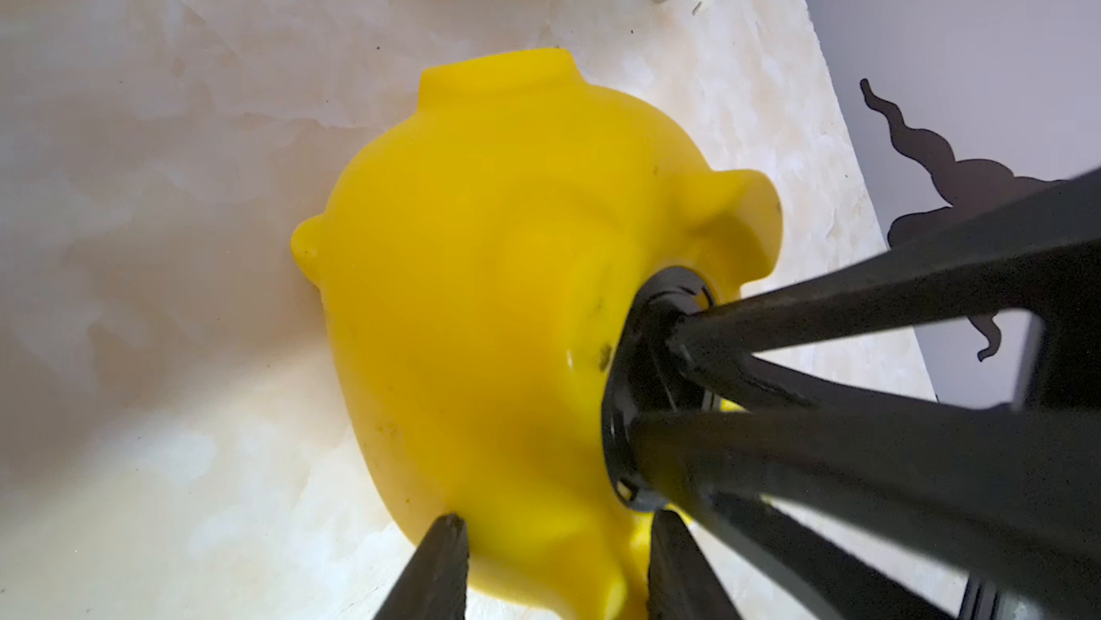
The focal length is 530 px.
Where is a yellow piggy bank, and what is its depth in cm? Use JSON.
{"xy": [500, 221], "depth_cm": 9.0}
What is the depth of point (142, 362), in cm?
13.1
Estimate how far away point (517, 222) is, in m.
0.09
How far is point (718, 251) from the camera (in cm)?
11.8
